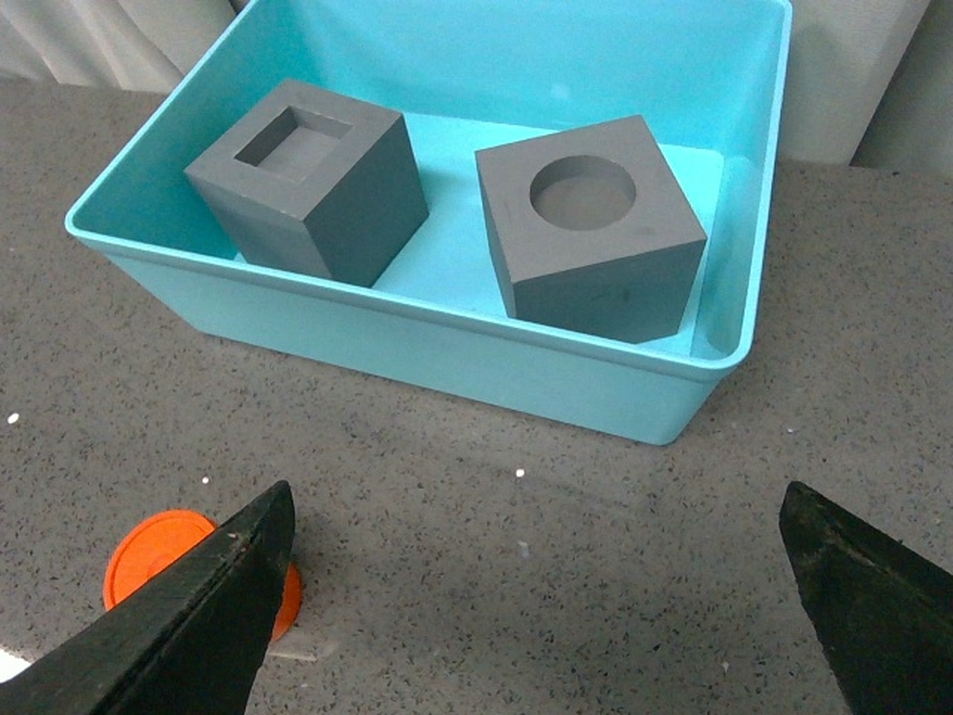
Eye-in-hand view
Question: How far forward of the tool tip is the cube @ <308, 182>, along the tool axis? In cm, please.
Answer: 23.9

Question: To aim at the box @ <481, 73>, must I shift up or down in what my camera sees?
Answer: up

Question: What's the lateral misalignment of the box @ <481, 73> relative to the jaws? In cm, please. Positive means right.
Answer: -0.6

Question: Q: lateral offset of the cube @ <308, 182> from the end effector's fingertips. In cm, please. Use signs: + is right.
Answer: -9.7

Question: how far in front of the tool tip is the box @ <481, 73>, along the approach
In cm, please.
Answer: 37.6

